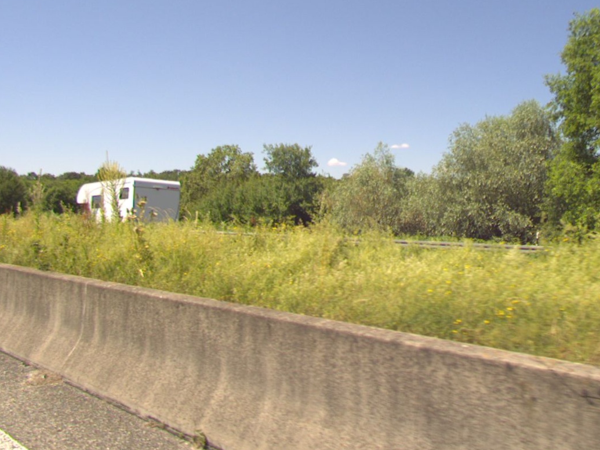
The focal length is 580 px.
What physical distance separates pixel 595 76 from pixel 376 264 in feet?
82.0

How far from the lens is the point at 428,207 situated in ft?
115

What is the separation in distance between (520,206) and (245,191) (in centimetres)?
3312

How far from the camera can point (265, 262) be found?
7350 millimetres

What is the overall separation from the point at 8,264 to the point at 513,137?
1299 inches

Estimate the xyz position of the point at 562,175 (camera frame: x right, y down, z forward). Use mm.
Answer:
(13674, -2450, 28651)

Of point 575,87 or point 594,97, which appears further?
point 575,87

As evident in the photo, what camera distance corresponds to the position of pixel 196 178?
81.2 metres

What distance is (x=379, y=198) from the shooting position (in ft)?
122

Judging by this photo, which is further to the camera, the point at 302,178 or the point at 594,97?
the point at 302,178

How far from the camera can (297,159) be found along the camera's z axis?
5463cm

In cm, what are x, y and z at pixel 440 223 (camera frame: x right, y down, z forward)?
(838, -8, 3368)

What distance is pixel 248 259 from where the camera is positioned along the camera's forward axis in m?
7.25

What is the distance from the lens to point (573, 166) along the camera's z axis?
2767 centimetres

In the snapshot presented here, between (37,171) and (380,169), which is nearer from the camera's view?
(37,171)

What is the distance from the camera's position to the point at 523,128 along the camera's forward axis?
34854 mm

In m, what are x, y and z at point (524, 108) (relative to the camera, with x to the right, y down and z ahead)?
(14.17, -7.14, 34.93)

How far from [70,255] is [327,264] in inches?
152

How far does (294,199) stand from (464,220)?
2245 cm

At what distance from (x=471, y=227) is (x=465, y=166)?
4704 mm

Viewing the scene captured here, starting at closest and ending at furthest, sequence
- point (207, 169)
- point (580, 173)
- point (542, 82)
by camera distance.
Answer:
point (580, 173) < point (542, 82) < point (207, 169)

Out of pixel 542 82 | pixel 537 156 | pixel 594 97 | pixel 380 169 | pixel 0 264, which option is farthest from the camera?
pixel 380 169

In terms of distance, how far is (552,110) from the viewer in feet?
97.0
